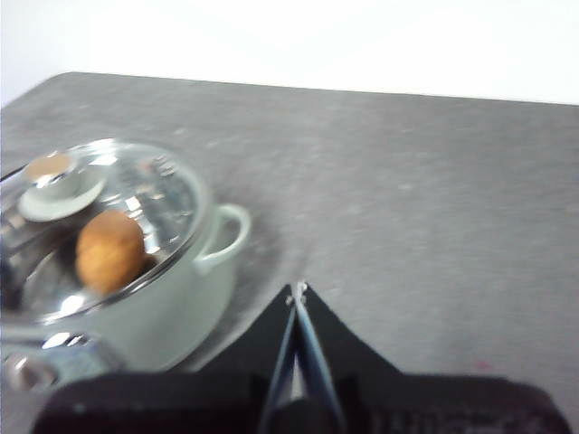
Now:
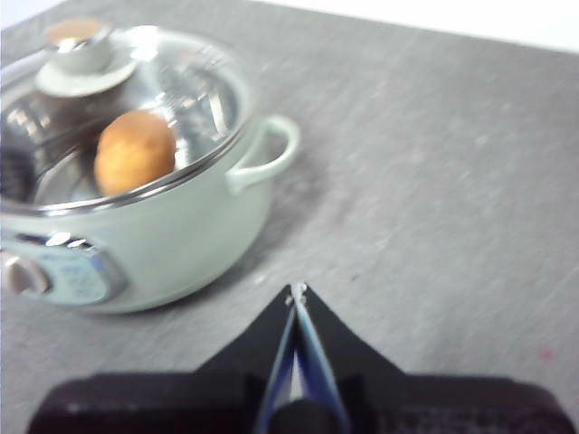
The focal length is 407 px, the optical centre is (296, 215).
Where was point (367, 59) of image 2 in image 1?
[301, 125]
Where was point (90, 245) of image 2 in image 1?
[87, 339]
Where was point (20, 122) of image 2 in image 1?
[0, 236]
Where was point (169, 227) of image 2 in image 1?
[153, 313]
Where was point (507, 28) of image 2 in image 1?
[414, 85]
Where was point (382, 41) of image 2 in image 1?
[311, 107]
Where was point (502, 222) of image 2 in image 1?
[430, 257]
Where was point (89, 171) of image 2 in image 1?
[68, 267]
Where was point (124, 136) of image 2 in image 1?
[100, 237]
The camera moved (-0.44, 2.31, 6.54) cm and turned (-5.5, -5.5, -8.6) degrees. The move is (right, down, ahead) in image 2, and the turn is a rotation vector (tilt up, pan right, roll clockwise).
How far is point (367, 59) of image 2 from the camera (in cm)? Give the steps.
Match in image 1: (301, 125)
Lens distortion: small
Corrected for the turn = (301, 125) rotated by (5.5, 5.5, 8.6) degrees = (358, 87)
Parallax in y = 87 - 59 = 28 px
Pixels from centre = 87 - 215 = -128 px
Depth = (focal length × move down - pixels from centre × move ahead) / parallax = (407 × 2.31 - (-128) × 6.54) / 28 = (940.17 - (-837.12)) / 28 = 1777.29 / 28 = 63.5 cm
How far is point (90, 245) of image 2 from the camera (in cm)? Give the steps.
Match in image 1: (87, 339)
Lens distortion: small
Corrected for the turn = (87, 339) rotated by (5.5, 5.5, 8.6) degrees = (126, 266)
Parallax in x = 126 - 90 = 36 px
Pixels from centre = 126 - 296 = -170 px
Depth = (focal length × move right - pixels from centre × move ahead) / parallax = (407 × (-0.44) - (-170) × 6.54) / 36 = (-179.08 - (-1111.8)) / 36 = 932.72 / 36 = 25.9 cm
